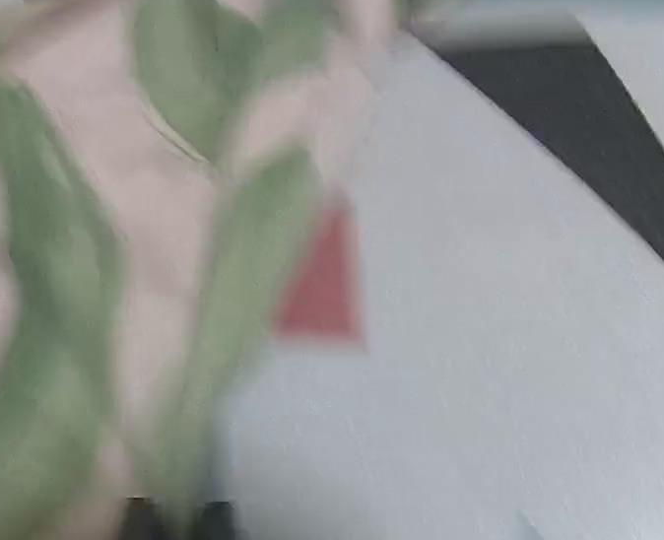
Input: camera to the spot at (552, 353) distance pls
A. 3.1 in
B. 4.9 in
C. 7.8 in
D. 1.9 in
Output: C
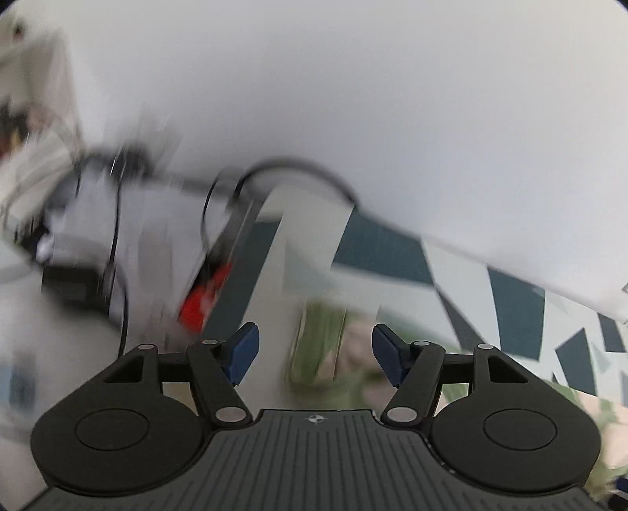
Input: camera to the spot at (433, 140) distance pls
A. 9.8 in
B. 6.9 in
Output: A
